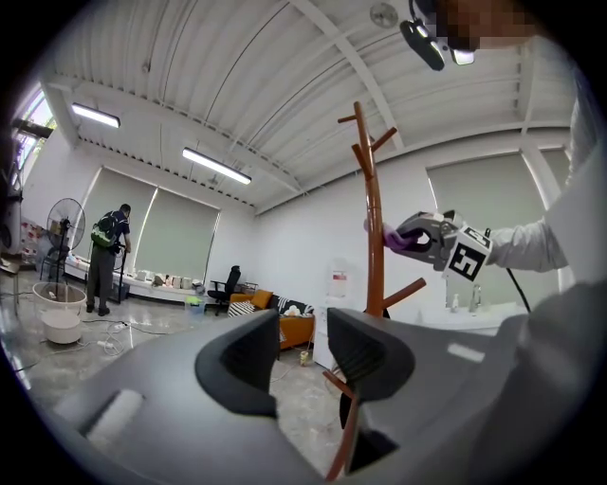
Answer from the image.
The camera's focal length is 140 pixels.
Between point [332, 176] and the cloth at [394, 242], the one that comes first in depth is the cloth at [394, 242].
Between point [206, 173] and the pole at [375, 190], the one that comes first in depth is the pole at [375, 190].
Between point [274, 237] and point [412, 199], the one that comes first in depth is point [412, 199].
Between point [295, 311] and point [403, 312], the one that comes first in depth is point [403, 312].
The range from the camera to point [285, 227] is 2.89 m.
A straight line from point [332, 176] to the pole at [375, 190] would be 2.08 m long.
